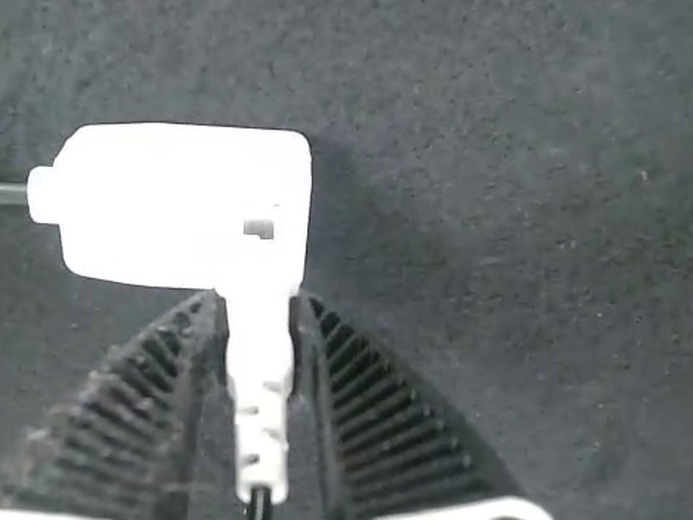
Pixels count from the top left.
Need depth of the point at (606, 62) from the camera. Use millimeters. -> Around 128 millimeters
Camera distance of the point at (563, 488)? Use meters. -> Around 0.190 meters
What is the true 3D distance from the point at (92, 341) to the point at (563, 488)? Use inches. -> Around 5.2 inches
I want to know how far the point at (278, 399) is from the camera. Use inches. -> Around 4.7 inches
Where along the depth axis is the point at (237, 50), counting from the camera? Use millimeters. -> Around 126 millimeters
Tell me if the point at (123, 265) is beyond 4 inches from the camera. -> Yes
